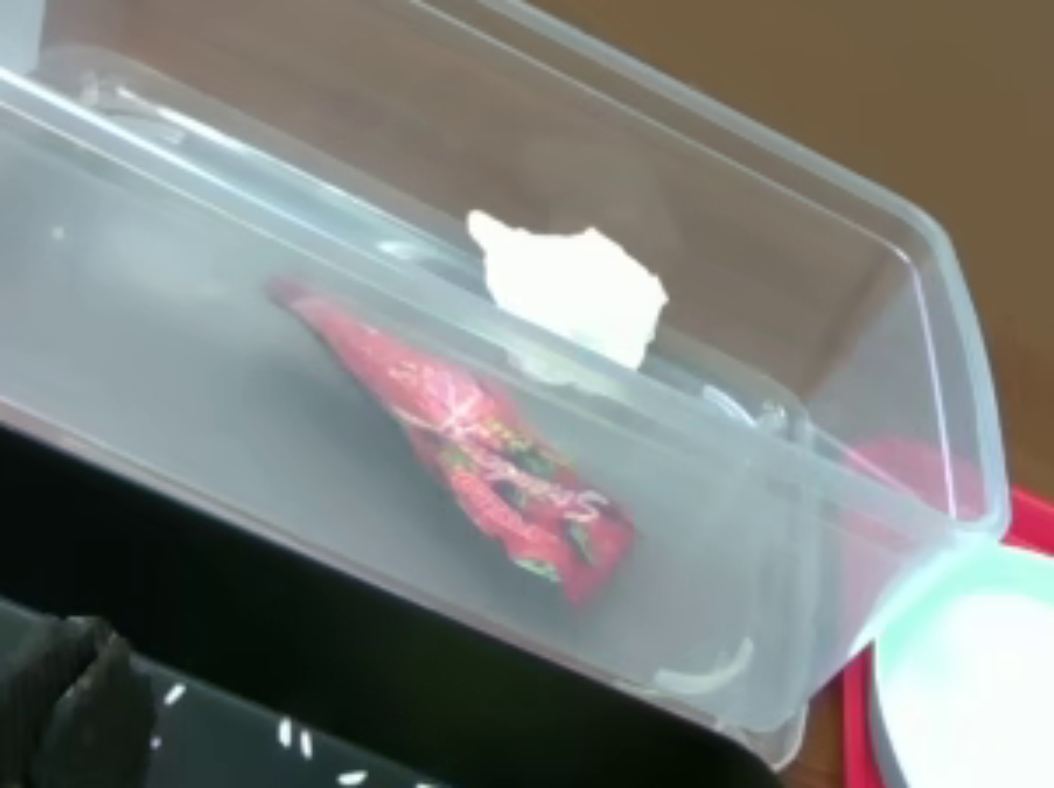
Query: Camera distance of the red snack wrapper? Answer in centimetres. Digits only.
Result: 28.2
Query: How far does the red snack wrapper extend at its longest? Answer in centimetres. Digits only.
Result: 9.5
